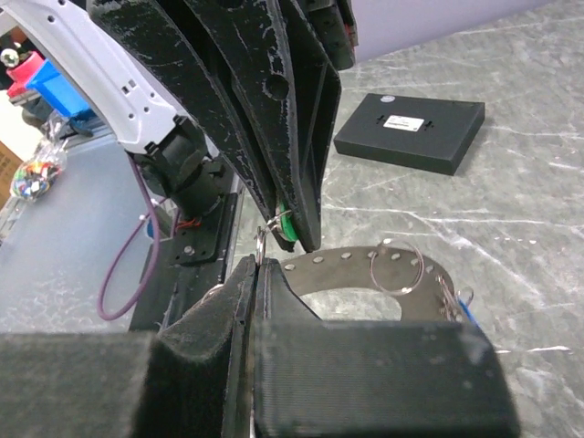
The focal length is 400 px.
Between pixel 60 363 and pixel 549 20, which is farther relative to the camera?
pixel 549 20

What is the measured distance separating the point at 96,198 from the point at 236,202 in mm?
312

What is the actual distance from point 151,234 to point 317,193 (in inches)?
18.01

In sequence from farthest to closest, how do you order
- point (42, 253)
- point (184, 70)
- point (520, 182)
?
point (42, 253) → point (520, 182) → point (184, 70)

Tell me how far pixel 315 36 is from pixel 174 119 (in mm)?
349

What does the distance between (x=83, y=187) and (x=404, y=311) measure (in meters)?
0.65

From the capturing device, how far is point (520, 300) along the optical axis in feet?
1.14

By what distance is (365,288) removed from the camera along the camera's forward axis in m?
0.40

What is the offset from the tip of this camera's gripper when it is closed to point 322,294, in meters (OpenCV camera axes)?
(0.043, 0.062, 0.273)

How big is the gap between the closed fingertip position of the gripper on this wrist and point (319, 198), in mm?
49

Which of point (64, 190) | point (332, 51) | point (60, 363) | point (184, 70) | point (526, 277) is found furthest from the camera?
point (64, 190)

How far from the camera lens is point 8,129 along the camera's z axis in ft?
8.37

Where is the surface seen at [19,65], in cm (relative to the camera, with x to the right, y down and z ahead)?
(-82.9, -46.8, 115.9)

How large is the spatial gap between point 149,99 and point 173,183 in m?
0.10

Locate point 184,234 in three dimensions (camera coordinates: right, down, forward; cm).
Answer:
(-15.0, 2.1, 54.7)

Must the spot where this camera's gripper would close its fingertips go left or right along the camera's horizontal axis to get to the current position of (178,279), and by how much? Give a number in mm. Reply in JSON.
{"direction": "left", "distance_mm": 135}

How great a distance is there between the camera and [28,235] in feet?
2.34

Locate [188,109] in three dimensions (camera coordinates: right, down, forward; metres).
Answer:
(-0.037, -0.039, 0.138)

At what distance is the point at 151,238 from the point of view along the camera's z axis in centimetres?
57.3

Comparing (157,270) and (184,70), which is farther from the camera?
(157,270)

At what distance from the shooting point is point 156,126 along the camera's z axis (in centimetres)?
43.5

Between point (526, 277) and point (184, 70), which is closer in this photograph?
point (184, 70)

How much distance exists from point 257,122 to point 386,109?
43.4 cm

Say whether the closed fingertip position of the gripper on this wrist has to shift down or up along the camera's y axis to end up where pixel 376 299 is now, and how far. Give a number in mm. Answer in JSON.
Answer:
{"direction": "down", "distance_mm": 62}

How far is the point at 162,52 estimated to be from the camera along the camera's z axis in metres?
0.12

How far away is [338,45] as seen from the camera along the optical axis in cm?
16.0

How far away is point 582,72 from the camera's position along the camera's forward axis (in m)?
0.48
